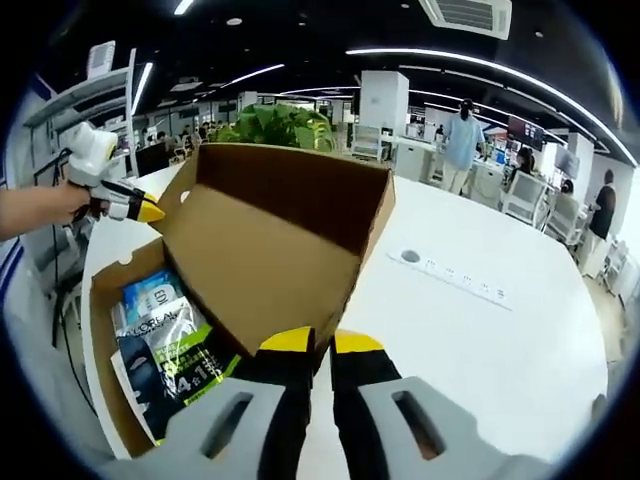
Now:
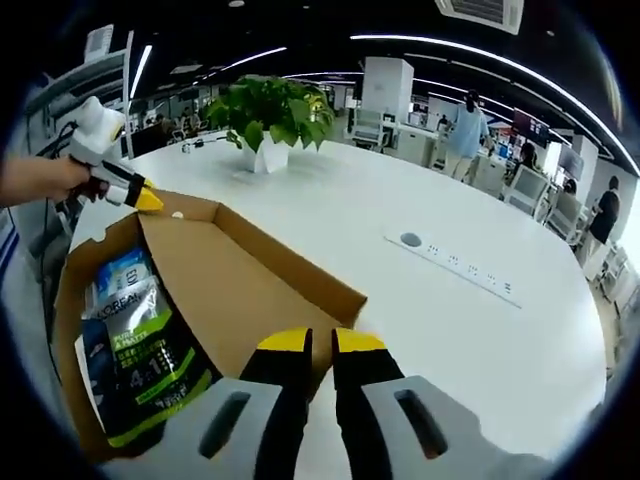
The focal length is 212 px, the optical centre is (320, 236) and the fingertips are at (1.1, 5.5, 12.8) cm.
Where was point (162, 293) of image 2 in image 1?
[198, 311]
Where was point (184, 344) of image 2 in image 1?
[228, 352]
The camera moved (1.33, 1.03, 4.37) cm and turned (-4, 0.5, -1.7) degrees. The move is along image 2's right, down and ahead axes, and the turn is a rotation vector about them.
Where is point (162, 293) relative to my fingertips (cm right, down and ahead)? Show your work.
Match in image 1: (198, 311)
Lens distortion: too large to triangulate
Estimated depth ≈ 16.0 cm
Right of the camera ≈ -15.7 cm
Down from the camera ≈ 5.7 cm
From the fingertips = (right, down, depth) − fingertips = (-15.7, 5.7, 16.0) − (1.1, 5.5, 12.8) = (-16.8, 0.2, 3.2) cm
Between the fingers? no
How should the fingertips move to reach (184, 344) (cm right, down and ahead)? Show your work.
Match in image 1: (228, 352)
Lens distortion: too large to triangulate
Estimated depth ≈ 11.7 cm
Right of the camera ≈ -10.2 cm
Down from the camera ≈ 8.0 cm
From the fingertips = (right, down, depth) − fingertips = (-10.2, 8.0, 11.7) − (1.1, 5.5, 12.8) = (-11.3, 2.5, -1.1) cm
Between the fingers? no
